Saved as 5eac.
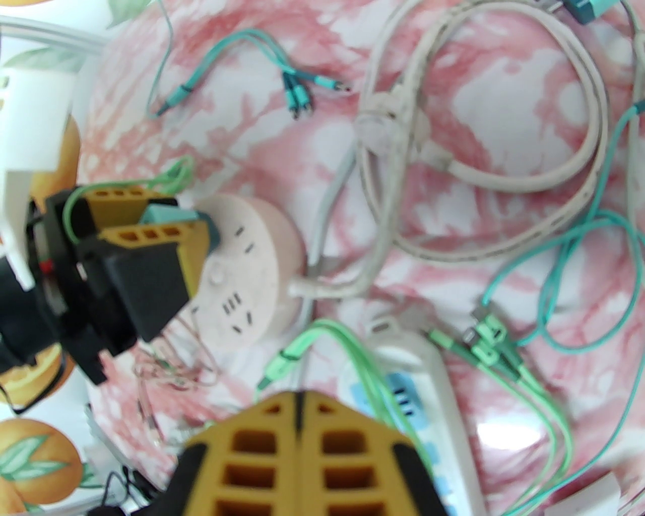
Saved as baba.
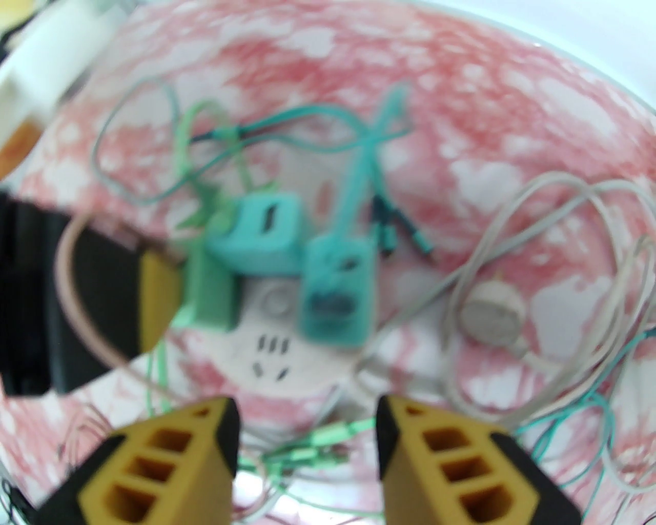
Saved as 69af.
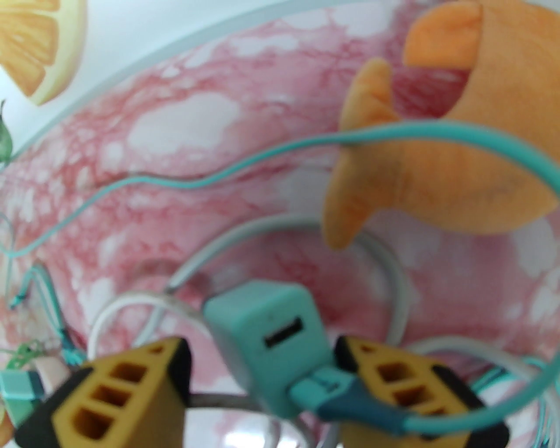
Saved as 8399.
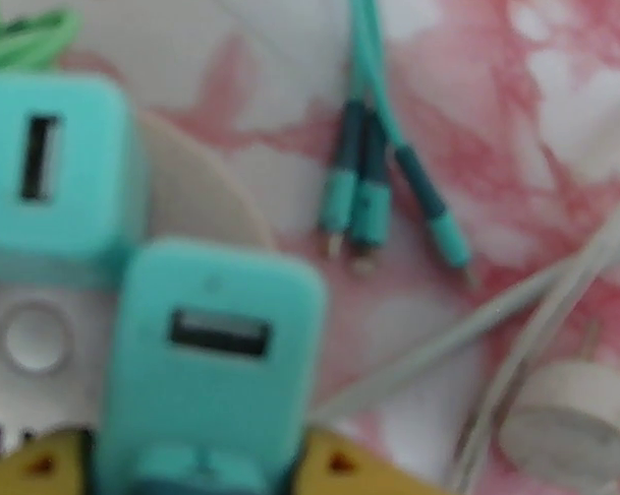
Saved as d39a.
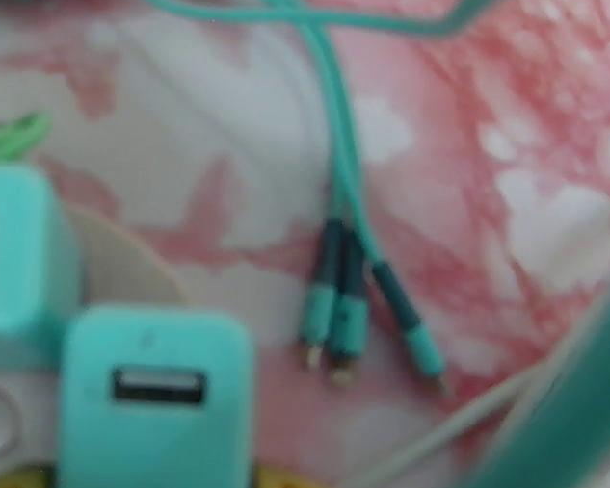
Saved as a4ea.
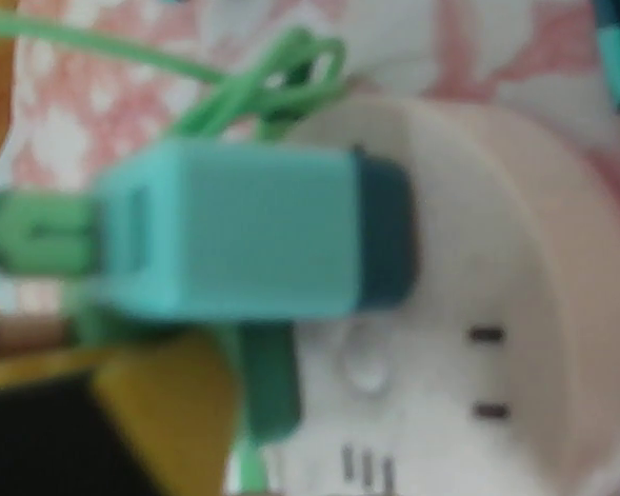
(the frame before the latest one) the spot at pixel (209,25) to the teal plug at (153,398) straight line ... 12.9cm
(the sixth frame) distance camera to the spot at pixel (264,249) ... 9.9cm
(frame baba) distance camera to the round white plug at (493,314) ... 14.7cm
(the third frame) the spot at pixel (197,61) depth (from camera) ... 16.6cm
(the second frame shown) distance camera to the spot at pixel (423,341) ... 18.1cm
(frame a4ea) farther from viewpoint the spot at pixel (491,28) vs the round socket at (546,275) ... the spot at pixel (491,28)
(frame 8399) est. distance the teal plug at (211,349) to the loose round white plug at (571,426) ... 9.8cm
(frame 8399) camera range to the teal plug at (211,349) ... 8.3cm
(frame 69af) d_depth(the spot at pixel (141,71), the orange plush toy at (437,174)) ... 11.8cm
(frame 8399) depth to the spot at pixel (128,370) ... 8.0cm
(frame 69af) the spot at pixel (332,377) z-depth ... 6.9cm
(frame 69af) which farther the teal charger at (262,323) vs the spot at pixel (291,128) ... the spot at pixel (291,128)
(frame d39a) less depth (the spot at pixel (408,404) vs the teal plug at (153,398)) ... the teal plug at (153,398)
